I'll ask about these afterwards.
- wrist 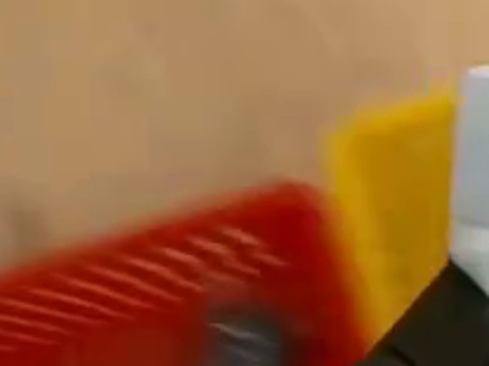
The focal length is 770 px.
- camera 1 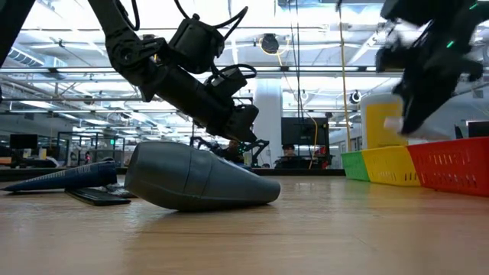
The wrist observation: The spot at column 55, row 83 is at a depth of 0.25 m.
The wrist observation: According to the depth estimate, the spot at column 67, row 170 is 0.25 m from the camera.
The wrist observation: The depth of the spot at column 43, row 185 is 0.25 m.
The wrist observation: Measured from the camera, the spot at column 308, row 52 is 0.24 m away.
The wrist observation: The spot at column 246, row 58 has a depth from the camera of 0.24 m.
